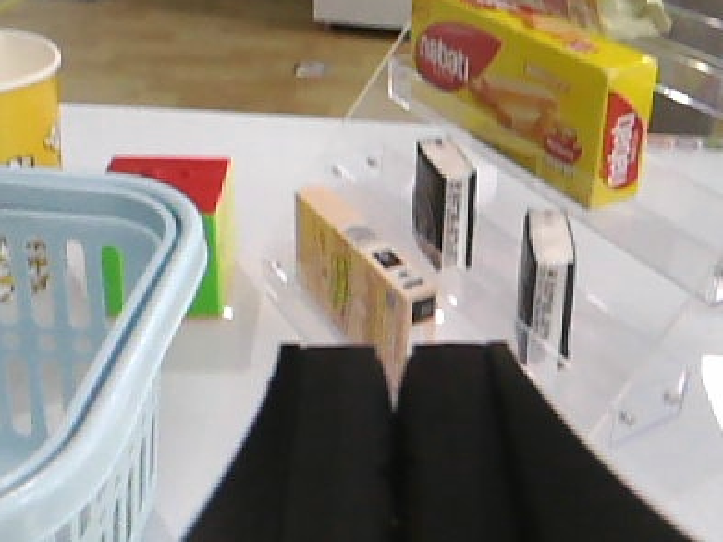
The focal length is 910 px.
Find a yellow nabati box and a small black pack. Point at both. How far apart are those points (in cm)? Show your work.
Yellow nabati box: pixel (531, 89), depth: about 53.8 cm
Small black pack: pixel (444, 202), depth: about 55.9 cm
Offset in the image plane: about 8.4 cm
Depth offset = 55.9 - 53.8 = 2.1 cm
Distance = sqrt(offset in the image plane^2 + depth offset^2) = sqrt(8.4^2 + 2.1^2) = 8.7 cm
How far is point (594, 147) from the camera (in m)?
0.505
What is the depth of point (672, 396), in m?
0.473
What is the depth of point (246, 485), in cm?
8.7
